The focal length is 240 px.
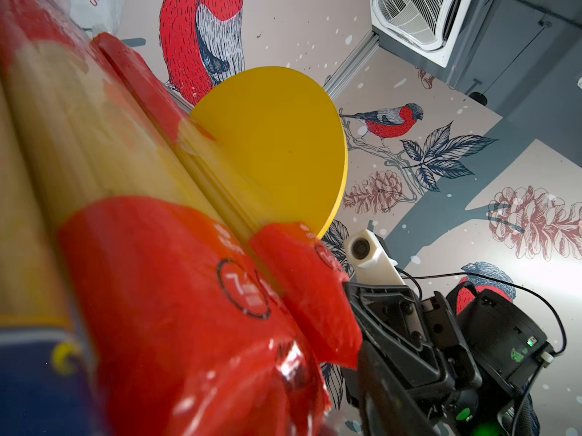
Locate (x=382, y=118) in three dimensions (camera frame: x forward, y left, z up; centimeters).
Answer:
(70.7, -26.7, 27.4)

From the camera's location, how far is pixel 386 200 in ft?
2.220

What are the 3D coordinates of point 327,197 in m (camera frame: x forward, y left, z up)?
(0.195, -0.029, 0.016)

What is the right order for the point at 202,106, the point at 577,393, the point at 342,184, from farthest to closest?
the point at 577,393
the point at 202,106
the point at 342,184

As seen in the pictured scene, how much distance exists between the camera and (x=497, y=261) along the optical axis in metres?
0.580

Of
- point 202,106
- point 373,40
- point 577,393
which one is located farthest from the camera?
point 373,40

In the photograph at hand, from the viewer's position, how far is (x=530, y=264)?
56.0 cm

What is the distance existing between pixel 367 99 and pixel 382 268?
635 mm

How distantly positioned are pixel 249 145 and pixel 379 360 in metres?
0.197

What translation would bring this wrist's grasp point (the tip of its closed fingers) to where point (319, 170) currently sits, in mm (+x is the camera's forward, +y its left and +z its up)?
(106, -23, 85)

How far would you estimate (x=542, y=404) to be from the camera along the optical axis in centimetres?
53.4

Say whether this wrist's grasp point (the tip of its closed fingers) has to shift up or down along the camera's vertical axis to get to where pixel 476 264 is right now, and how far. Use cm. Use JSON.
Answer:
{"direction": "down", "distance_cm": 5.8}

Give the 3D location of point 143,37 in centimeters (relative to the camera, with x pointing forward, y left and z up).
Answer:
(38.1, 23.1, 26.4)

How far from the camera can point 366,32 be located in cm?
73.1

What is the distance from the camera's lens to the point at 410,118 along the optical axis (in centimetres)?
67.9

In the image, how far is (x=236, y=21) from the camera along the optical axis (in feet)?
1.521

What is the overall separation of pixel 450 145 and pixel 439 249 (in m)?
0.258

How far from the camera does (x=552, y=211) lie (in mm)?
553

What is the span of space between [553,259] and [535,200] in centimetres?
13.0

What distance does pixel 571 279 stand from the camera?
535mm

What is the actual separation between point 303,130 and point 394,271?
0.153 m

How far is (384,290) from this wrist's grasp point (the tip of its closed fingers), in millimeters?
114

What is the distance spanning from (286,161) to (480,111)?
673mm

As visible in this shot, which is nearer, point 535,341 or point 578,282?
point 535,341

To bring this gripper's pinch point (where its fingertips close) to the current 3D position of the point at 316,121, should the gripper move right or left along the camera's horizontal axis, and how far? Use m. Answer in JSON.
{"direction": "right", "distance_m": 0.021}

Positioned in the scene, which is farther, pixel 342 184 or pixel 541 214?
pixel 541 214

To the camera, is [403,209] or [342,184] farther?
[403,209]
